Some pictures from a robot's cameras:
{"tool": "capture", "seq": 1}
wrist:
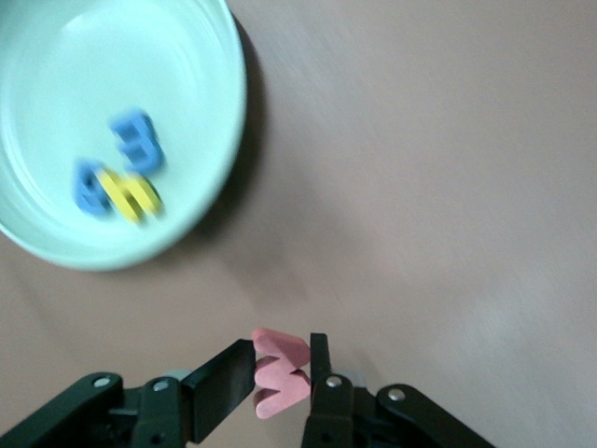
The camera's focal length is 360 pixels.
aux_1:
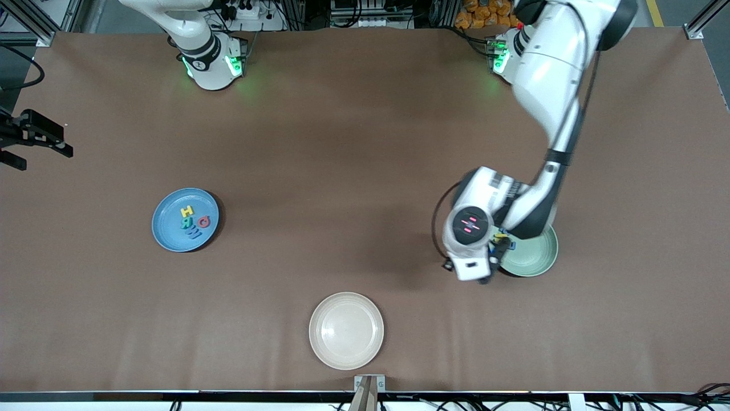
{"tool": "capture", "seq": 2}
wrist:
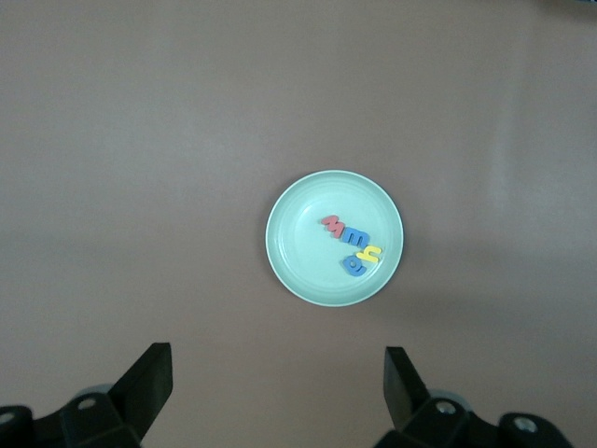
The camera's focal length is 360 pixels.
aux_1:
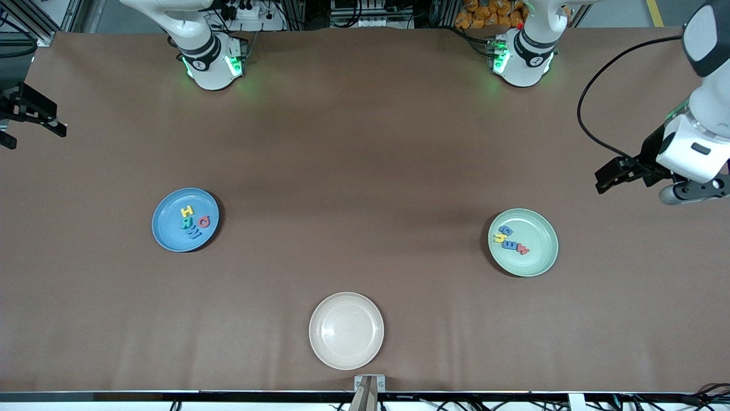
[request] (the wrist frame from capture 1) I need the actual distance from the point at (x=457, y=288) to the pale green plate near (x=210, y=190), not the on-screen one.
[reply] They're about 5.8 inches apart.
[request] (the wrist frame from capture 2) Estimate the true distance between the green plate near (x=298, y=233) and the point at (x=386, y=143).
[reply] The distance is about 7.4 inches.
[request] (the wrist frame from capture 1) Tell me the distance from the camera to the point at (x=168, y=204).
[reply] Estimated at 8.8 inches.
